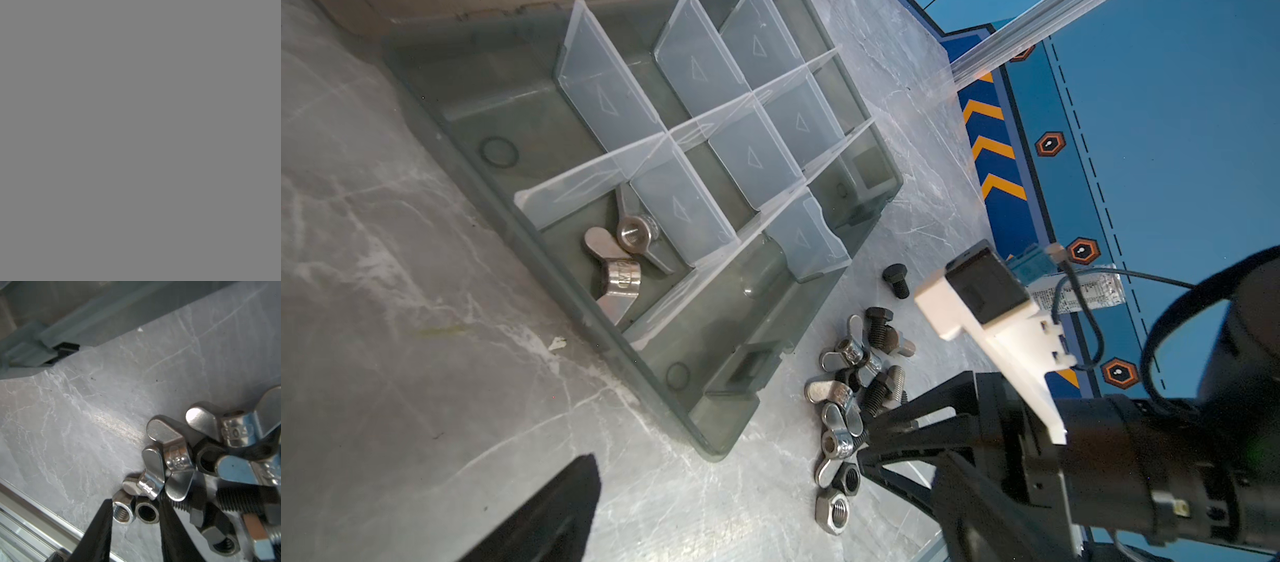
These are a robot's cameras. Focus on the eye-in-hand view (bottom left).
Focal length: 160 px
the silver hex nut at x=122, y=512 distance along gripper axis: 2.7 centimetres.
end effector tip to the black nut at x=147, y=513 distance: 4.4 centimetres.
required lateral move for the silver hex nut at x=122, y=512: Left.
